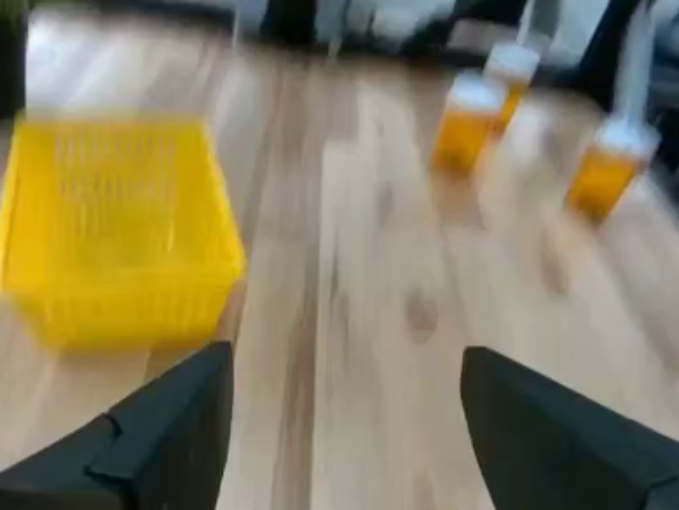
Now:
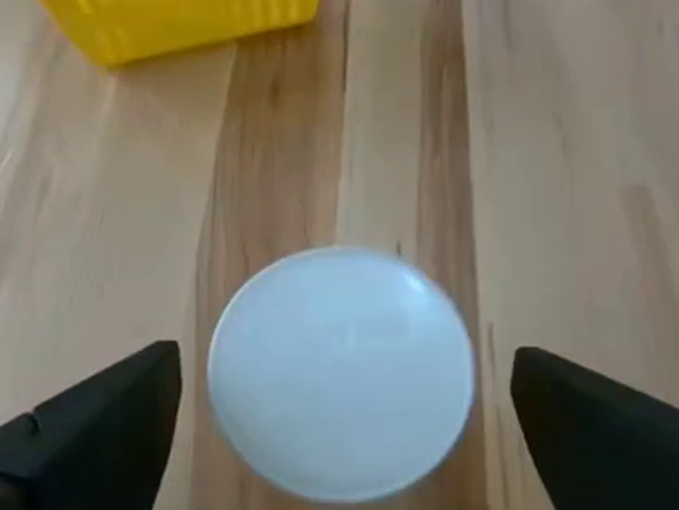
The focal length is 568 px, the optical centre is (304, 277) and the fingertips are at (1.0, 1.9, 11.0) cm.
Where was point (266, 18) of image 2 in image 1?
[178, 329]
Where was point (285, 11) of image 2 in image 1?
[192, 326]
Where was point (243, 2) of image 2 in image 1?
[164, 318]
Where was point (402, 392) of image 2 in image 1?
out of view
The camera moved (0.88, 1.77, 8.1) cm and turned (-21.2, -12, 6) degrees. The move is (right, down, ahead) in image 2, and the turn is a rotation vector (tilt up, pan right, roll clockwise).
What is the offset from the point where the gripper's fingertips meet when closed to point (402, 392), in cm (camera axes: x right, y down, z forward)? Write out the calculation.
Same point in image 1: out of view, so can't triangulate
Estimated depth: about 9.4 cm
Right of the camera = (x - centre x) * depth / focal length = (402 - 304) * 9.4 / 568 = 1.6 cm
Down from the camera = (y - centre y) * depth / focal length = (392 - 277) * 9.4 / 568 = 1.9 cm
Offset = (right, down, depth) - fingertips = (1.6, 1.9, 9.4) - (1.0, 1.9, 11.0) = (0.6, 0.0, -1.6) cm
Between the fingers? yes
